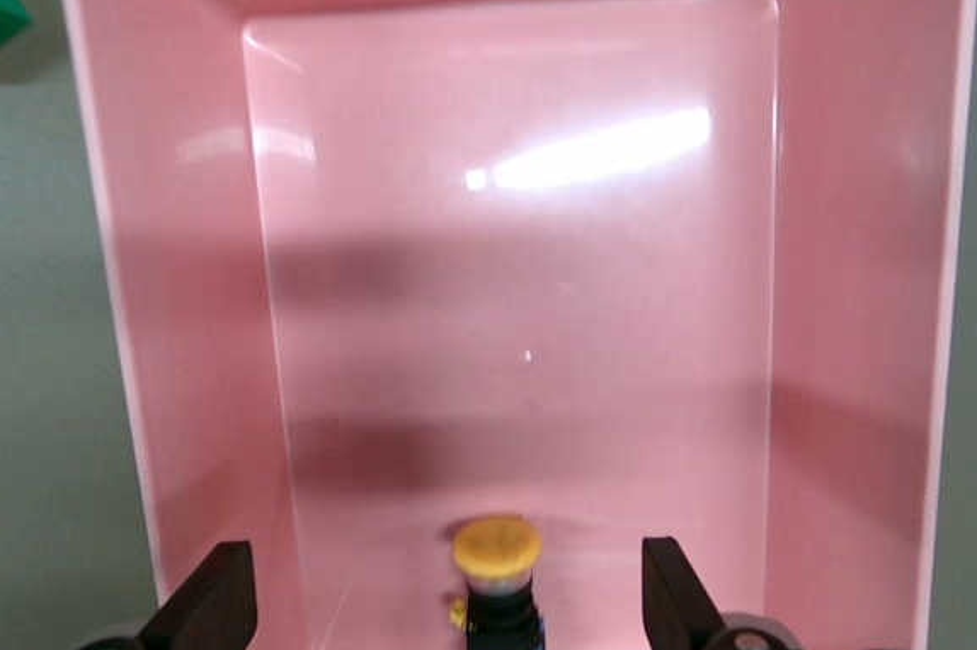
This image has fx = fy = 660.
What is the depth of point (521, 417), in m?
0.30
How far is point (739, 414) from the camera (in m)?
0.29
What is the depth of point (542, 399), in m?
0.29
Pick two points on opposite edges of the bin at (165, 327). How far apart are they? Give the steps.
Actual size ≈ 24.9 cm
Edge pixels: (114, 309), (950, 309)
Size in the image = 950 - 114 = 836 px
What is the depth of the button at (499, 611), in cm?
30.3
